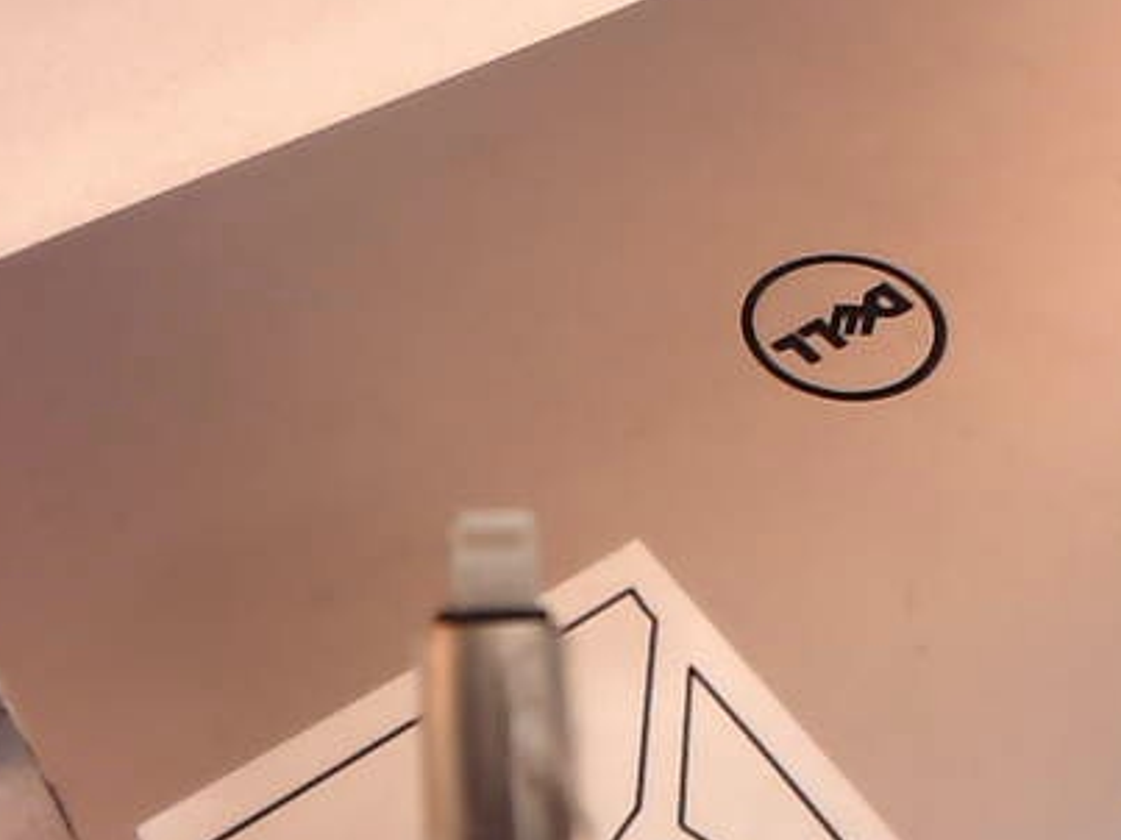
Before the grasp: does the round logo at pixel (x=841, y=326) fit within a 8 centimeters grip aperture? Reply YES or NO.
YES

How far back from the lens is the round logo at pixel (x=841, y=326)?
25 centimeters

